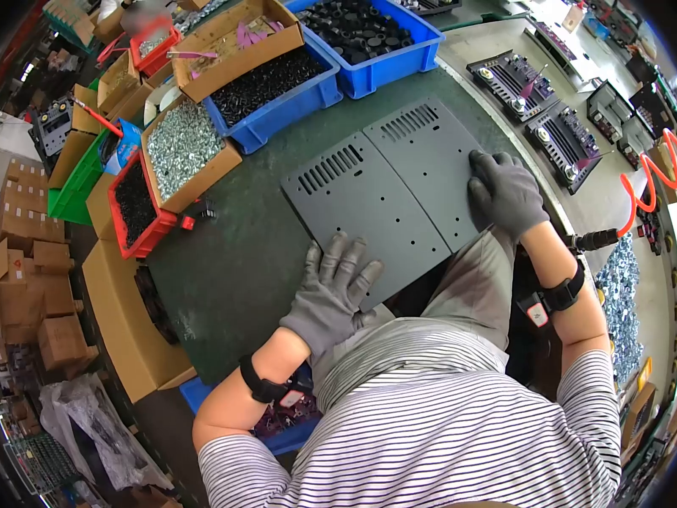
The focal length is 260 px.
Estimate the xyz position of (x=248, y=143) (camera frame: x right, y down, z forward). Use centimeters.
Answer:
(-14.6, -18.3, 38.2)

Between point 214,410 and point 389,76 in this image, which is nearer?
point 214,410

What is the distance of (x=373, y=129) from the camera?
370mm

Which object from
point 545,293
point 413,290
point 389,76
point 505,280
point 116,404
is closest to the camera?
point 545,293

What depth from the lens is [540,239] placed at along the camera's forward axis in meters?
0.25

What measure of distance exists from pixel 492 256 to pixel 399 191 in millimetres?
287

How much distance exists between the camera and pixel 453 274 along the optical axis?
1.744 feet

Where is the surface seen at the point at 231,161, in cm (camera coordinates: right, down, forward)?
(-17.6, -15.7, 39.0)

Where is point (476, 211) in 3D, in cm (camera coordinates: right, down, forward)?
(20.0, -6.2, 33.7)

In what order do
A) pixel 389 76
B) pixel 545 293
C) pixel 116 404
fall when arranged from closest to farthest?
pixel 545 293
pixel 389 76
pixel 116 404

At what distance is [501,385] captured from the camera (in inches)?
8.57

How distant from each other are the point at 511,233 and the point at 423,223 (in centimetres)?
12.5

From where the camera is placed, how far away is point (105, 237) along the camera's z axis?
2.062 ft

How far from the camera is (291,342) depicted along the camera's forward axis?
30.7 centimetres

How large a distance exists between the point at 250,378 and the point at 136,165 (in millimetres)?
475

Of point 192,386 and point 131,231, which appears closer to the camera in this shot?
point 131,231

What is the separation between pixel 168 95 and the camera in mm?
428

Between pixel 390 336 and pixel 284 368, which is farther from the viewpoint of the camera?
pixel 390 336

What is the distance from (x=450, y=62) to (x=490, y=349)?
562mm

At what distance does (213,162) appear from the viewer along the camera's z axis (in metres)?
0.36

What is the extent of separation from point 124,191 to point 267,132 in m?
0.35

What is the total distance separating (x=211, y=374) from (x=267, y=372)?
17.0 centimetres

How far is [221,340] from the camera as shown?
38.7 centimetres
